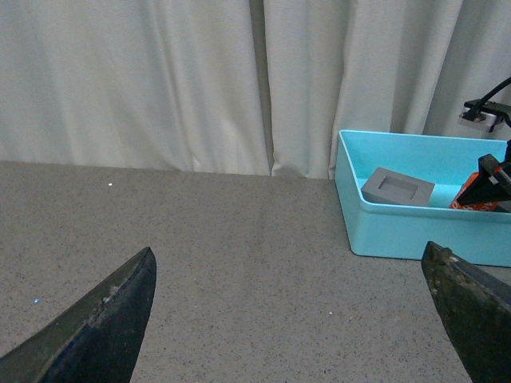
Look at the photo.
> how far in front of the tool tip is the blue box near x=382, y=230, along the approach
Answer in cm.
27.5
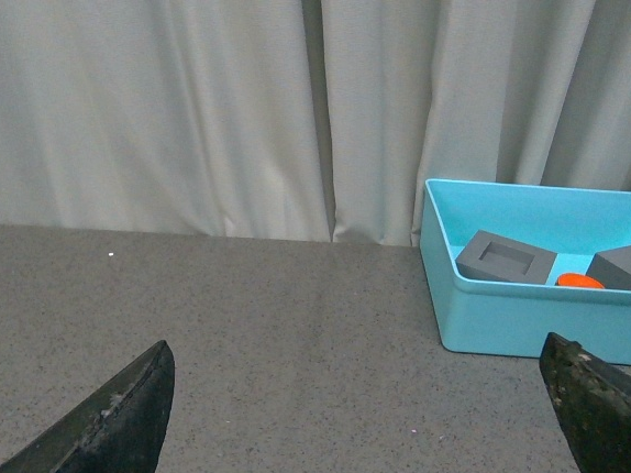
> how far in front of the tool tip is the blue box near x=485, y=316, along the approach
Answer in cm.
27.5
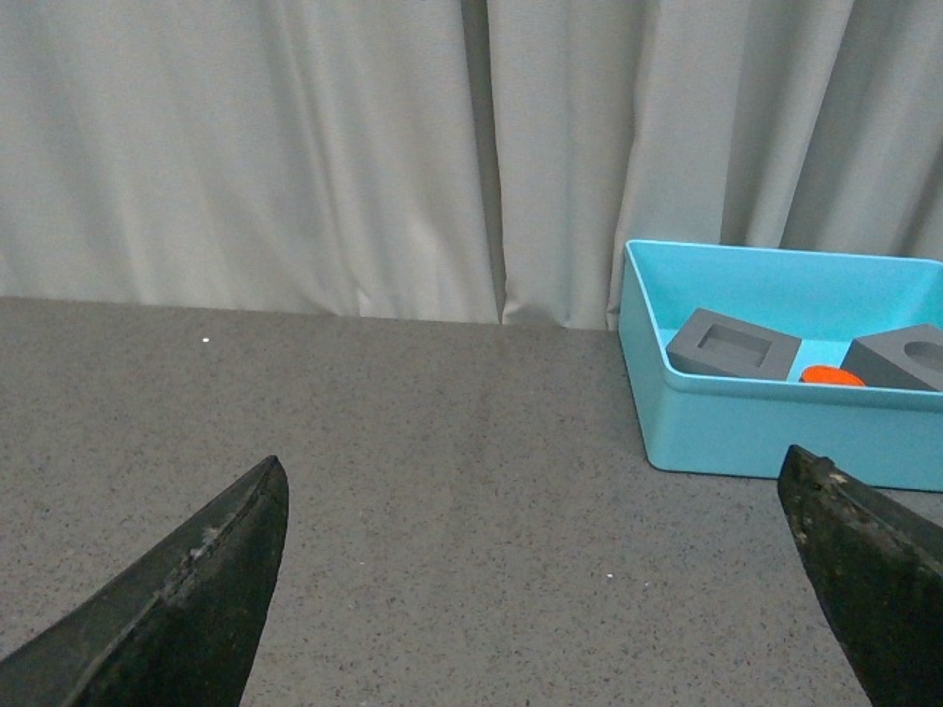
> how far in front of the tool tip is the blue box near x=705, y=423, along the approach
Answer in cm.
27.7
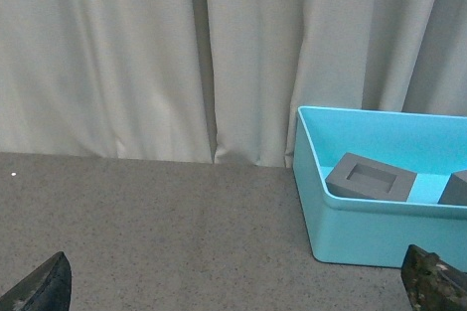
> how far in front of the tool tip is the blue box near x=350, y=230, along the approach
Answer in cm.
27.4
